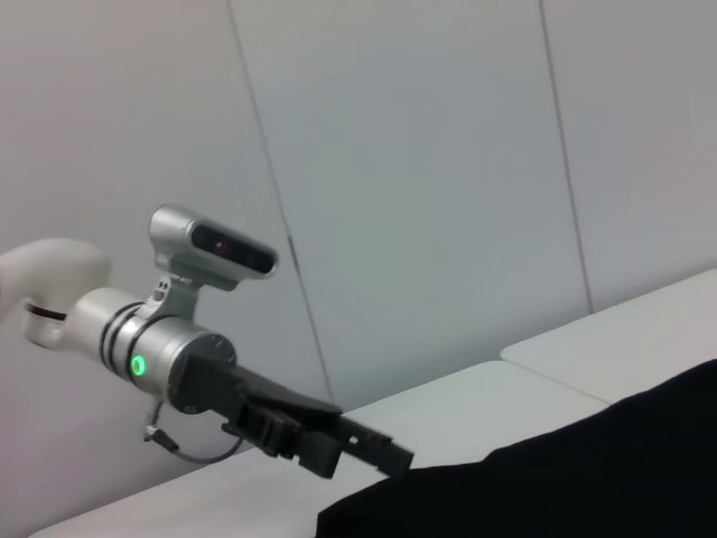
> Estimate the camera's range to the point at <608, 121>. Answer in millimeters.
933
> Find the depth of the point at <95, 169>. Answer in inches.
31
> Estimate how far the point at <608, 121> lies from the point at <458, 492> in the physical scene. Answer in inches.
23
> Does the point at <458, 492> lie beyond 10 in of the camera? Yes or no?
yes
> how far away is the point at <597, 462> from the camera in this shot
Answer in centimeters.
57
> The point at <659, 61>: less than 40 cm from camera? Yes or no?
no
